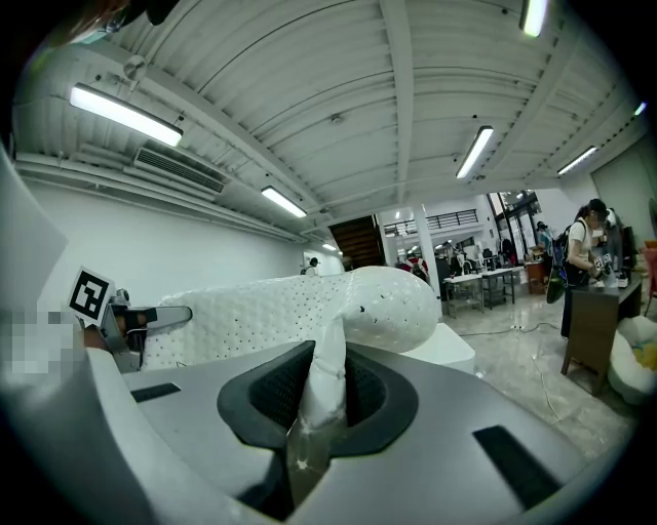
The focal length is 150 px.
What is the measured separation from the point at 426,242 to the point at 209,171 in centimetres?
400.2

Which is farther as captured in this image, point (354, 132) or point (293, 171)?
point (293, 171)

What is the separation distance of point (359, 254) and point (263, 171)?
373.6 cm

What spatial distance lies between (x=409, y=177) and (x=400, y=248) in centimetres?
214.4

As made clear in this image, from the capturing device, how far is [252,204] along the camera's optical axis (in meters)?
2.723

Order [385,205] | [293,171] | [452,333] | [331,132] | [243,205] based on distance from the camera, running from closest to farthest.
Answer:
[452,333], [331,132], [293,171], [243,205], [385,205]

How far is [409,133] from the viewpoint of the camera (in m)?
1.306

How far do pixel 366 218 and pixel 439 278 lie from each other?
2.335 metres

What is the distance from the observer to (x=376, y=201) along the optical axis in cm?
335.5

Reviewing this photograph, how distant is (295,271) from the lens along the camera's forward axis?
4.614 m

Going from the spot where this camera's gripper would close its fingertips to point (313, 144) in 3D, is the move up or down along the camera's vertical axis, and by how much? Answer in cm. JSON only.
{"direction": "up", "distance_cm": 154.7}

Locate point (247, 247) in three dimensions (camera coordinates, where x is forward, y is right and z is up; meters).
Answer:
(3.109, -1.676, 0.387)

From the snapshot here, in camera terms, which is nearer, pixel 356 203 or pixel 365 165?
pixel 365 165

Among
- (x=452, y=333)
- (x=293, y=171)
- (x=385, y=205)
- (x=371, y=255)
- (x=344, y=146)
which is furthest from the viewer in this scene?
(x=371, y=255)

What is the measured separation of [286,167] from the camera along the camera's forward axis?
1934 millimetres

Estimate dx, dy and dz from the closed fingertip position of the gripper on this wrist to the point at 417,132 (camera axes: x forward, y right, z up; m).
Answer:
(1.343, 1.167, 1.751)

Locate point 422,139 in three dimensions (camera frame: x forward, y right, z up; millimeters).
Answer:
(1564, 1305, 1711)

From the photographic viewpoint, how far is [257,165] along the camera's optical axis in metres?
1.784

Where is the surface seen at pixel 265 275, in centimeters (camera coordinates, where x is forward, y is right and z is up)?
(346.7, -141.4, -22.5)

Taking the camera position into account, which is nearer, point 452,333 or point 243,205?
point 452,333

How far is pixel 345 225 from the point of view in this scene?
4244 millimetres

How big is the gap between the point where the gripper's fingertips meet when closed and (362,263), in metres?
5.095

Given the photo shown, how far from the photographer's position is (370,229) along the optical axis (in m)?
4.238

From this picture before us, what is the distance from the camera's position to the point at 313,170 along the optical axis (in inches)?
83.91

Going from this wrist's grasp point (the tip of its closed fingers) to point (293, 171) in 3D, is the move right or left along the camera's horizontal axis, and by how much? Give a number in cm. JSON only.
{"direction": "left", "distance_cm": 48.5}

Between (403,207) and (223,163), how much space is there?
11.547 ft

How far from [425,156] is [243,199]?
10.294ft
